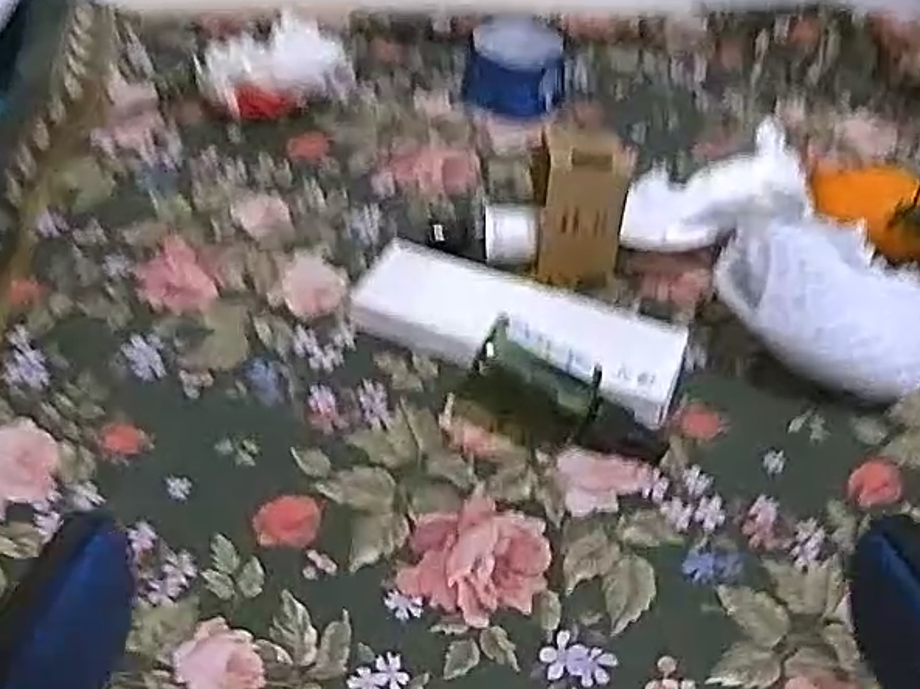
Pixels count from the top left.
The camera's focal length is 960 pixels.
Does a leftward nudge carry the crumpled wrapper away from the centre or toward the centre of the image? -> away from the centre
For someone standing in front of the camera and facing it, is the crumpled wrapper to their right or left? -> right
